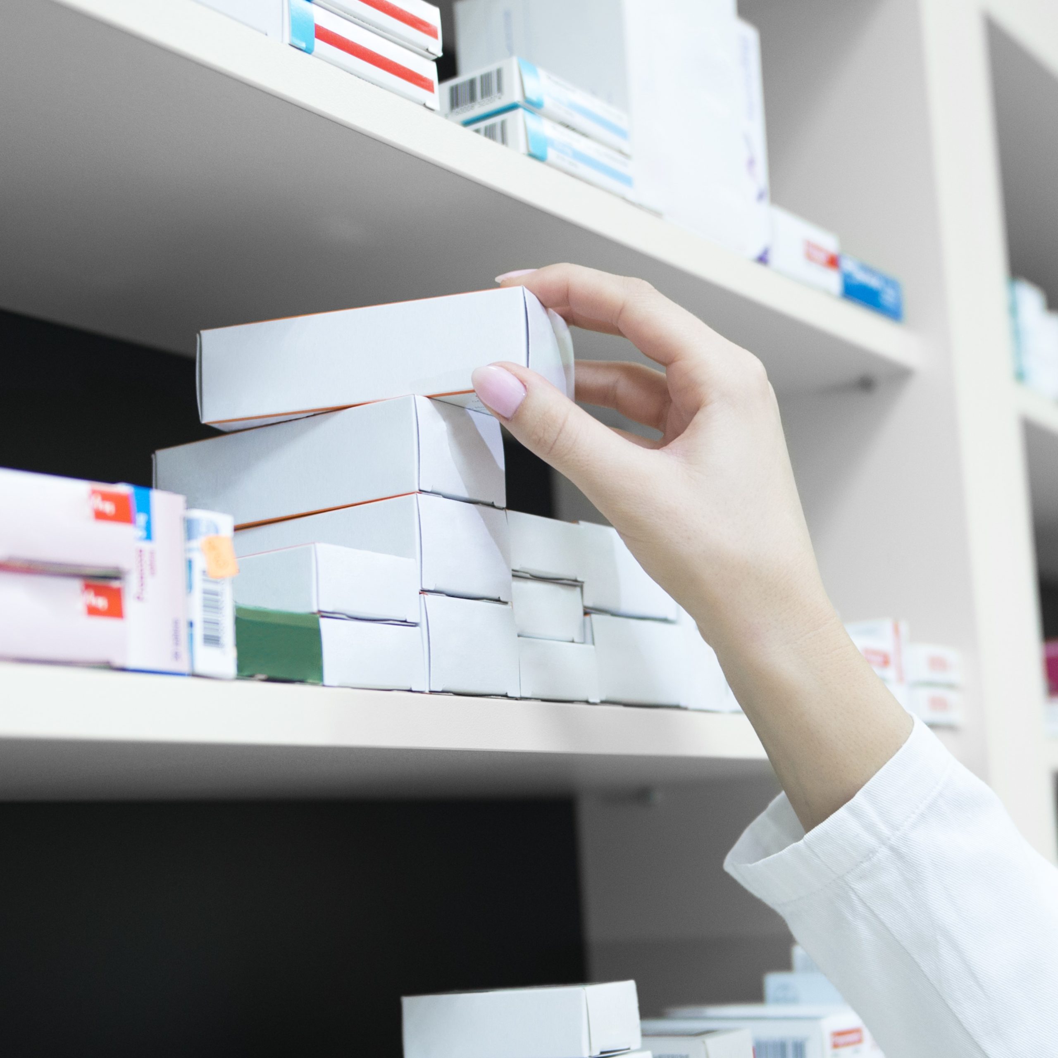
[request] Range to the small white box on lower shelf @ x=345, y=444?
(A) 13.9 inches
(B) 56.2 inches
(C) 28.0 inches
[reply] (C) 28.0 inches
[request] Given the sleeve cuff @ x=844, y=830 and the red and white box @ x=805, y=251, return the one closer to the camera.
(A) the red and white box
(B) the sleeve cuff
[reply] (B) the sleeve cuff
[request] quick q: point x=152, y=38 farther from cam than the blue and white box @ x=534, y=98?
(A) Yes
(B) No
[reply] (B) No
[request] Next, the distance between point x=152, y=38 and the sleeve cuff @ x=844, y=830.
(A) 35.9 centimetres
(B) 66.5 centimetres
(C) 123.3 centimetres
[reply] (A) 35.9 centimetres
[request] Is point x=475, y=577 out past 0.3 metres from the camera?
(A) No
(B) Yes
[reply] (B) Yes
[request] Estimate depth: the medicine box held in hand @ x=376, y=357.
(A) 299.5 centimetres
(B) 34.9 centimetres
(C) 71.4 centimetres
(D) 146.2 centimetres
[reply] (C) 71.4 centimetres
